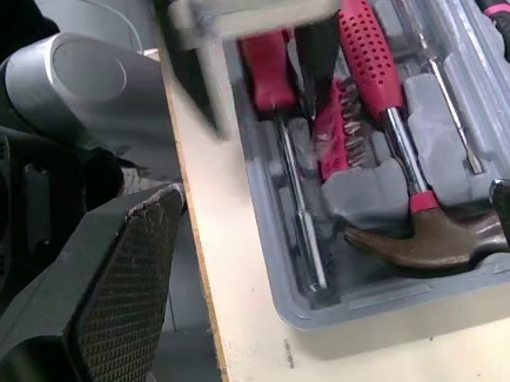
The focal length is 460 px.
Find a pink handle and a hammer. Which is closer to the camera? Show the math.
Pink handle: pixel (266, 54), depth ≈ 23.3 cm
Hammer: pixel (443, 242), depth ≈ 19.3 cm
Depths: 19.3 < 23.3
Closer to the camera: hammer
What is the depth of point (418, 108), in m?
0.221
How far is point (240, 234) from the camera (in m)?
0.222
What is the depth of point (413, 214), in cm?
20.1
